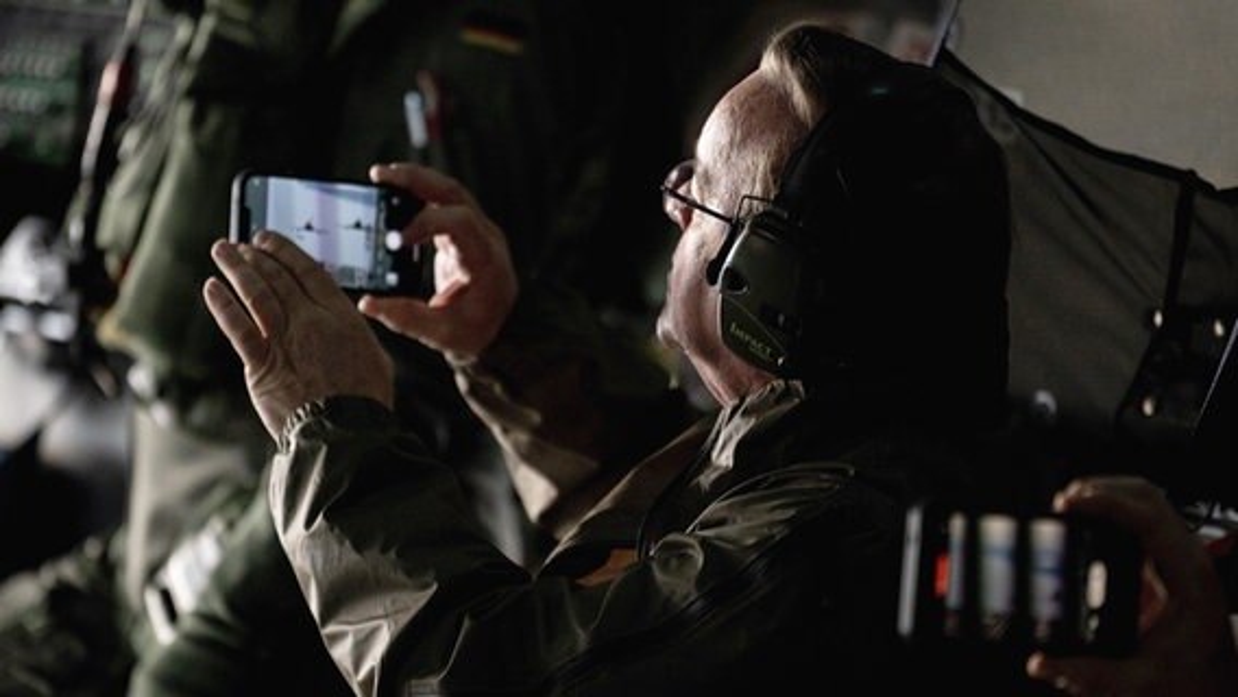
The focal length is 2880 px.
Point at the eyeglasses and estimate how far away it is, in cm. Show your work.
Location: (683, 199)
Edges: (668, 173), (726, 223)
Span in pixels = √((726 - 668)² + (223 - 173)²) = 77 px
True span ≈ 5.7 cm
Depth = focal length · true span / span in pixels = 2880 · 5.7 / 77 = 213.2 cm
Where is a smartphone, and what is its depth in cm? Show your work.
Location: (1018, 582)
Edges: (903, 569), (1138, 595)
Span in pixels = √((1138 - 903)² + (595 - 569)²) = 236 px
True span ≈ 13.5 cm
Depth = focal length · true span / span in pixels = 2880 · 13.5 / 236 = 164.7 cm
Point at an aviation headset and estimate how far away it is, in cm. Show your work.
Location: (814, 229)
Edges: (748, 362), (899, 66)
Span in pixels = √((899 - 748)² + (362 - 66)²) = 332 px
True span ≈ 22.0 cm
Depth = focal length · true span / span in pixels = 2880 · 22.0 / 332 = 190.8 cm
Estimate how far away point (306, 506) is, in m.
1.940
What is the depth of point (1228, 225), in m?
1.999
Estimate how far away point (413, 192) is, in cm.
237.1
